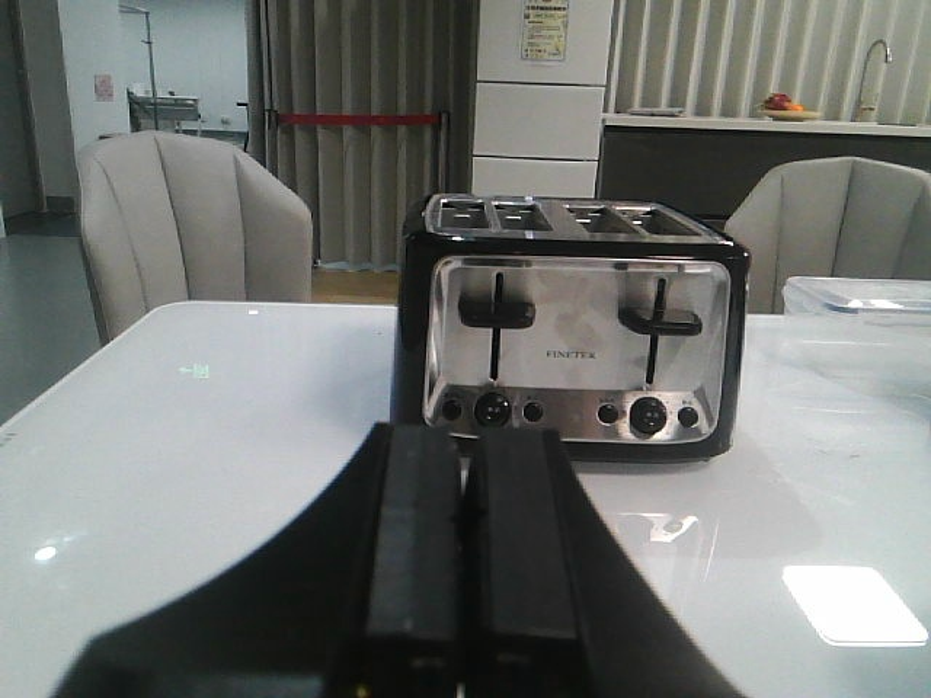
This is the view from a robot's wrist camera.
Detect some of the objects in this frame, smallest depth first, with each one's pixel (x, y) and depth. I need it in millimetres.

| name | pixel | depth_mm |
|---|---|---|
| black and silver toaster | [614, 327] | 516 |
| clear plastic container | [874, 335] | 736 |
| beige upholstered chair | [165, 218] | 1491 |
| beige upholstered chair | [845, 217] | 1686 |

